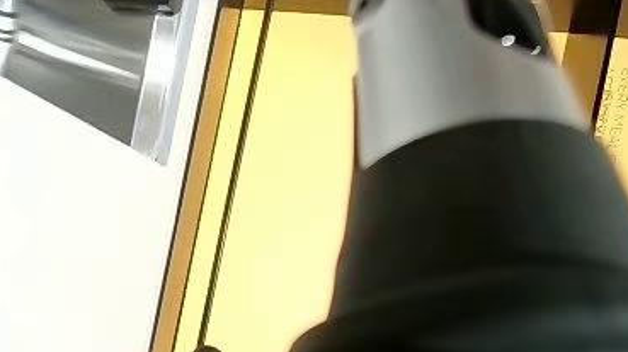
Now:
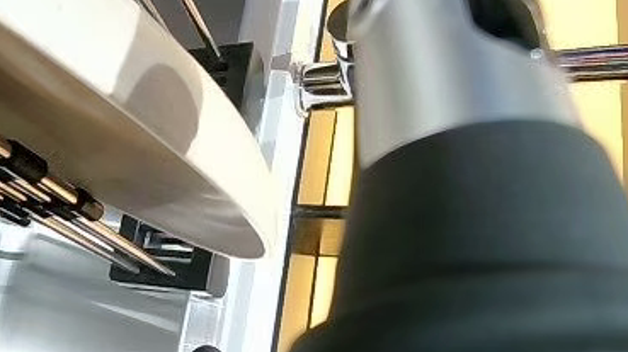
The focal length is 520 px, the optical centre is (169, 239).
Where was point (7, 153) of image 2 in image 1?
out of view
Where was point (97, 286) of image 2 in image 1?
[90, 5]
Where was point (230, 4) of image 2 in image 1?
out of view
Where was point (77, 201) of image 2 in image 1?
out of view
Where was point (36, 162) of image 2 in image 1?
out of view
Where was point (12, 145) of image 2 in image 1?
out of view
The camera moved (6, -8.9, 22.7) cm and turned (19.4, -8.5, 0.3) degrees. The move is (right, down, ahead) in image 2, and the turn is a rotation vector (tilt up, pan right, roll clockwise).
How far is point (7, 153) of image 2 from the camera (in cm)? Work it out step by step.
Match in image 1: out of view, so can't triangulate
Estimated depth ~ 20.8 cm
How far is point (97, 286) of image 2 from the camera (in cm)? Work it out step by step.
Match in image 1: (90, 5)
Lens distortion: small
Without the rotation = (90, 5) rotated by (-19.4, 8.5, -0.3) degrees = (171, 197)
Parallax in y = 197 - 286 = -89 px
Pixels from centre = 197 - 239 = -42 px
Depth = (focal length * move down - pixels from centre * move ahead) / parallax = (520 * (-8.9) - (-42) * 22.7) / (-89) = (-4628 - (-953.4)) / (-89) = -3674.6 / (-89) = 41.3 cm
